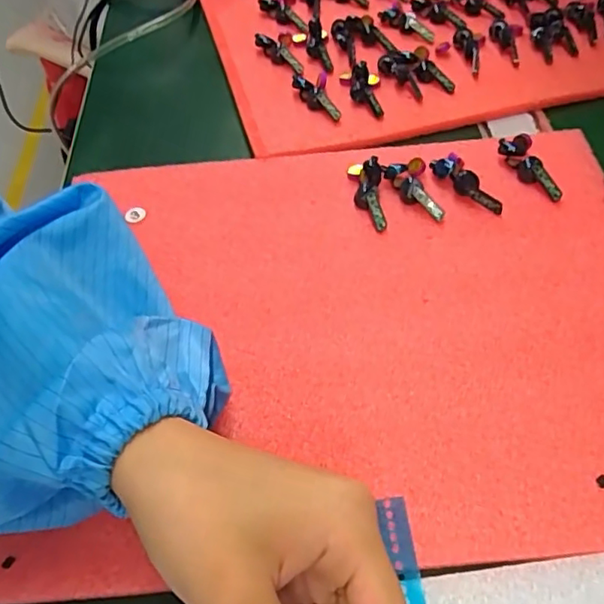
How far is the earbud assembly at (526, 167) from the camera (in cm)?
36.9
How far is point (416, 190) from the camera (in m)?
0.353
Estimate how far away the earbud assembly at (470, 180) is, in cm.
36.1
